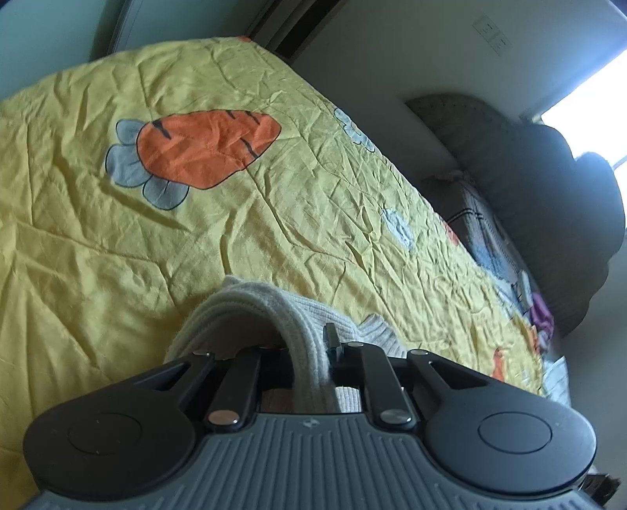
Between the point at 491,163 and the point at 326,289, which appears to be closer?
the point at 326,289

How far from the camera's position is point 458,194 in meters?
1.054

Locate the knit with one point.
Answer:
(282, 314)

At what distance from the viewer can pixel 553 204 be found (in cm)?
110.8

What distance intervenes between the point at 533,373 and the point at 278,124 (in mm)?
905

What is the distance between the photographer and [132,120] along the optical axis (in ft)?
0.654

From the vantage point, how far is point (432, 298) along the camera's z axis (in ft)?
1.291

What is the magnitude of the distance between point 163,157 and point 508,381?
2.277 ft

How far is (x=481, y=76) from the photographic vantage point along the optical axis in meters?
0.901

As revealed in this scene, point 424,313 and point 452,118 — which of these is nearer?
point 424,313

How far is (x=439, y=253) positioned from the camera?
0.479 metres

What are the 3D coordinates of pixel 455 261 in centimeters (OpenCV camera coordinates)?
(28.3, 0.1, 52.2)

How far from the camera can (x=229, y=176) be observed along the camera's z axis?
0.814ft

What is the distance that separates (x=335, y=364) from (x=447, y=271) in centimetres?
43.9

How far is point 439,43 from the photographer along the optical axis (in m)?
0.862

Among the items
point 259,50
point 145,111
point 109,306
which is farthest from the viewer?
point 259,50

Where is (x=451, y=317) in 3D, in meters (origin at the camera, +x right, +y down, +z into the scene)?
(0.215, 0.086, 0.402)

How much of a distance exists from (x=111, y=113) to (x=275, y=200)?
0.178 meters
